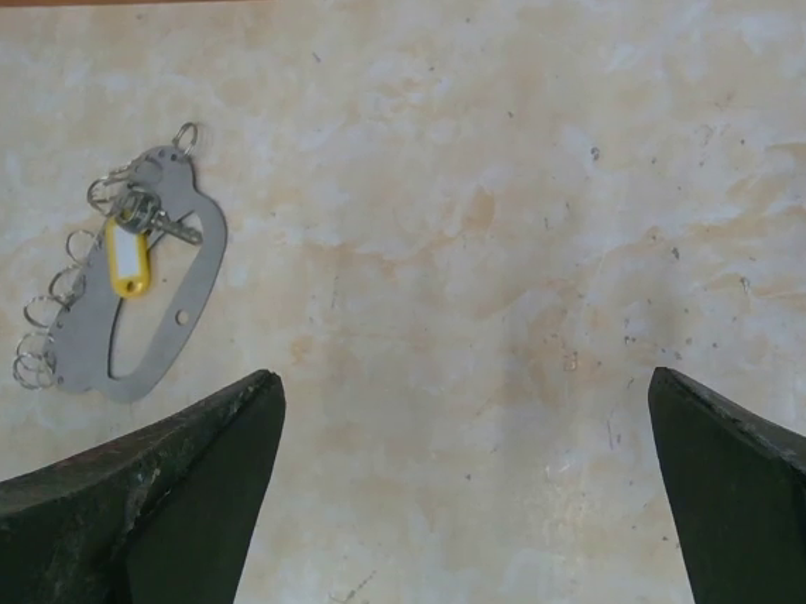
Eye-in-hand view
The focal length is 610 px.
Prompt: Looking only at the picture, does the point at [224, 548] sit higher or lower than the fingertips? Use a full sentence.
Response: The point at [224, 548] is lower in the picture.

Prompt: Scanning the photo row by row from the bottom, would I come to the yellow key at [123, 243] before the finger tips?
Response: No.

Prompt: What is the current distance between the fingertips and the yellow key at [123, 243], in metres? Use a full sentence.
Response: Measured from the fingertips, the yellow key at [123, 243] is 0.281 m away.

